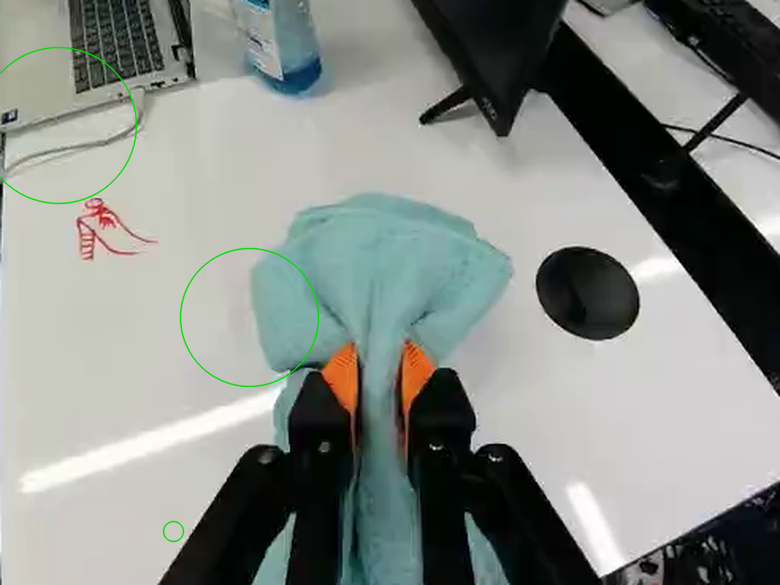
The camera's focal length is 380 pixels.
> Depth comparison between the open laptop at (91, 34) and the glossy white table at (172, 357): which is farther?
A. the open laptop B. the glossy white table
A. the open laptop
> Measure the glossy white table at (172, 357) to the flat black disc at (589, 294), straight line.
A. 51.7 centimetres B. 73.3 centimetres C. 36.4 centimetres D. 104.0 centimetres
C. 36.4 centimetres
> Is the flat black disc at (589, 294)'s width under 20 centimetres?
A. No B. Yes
B. Yes
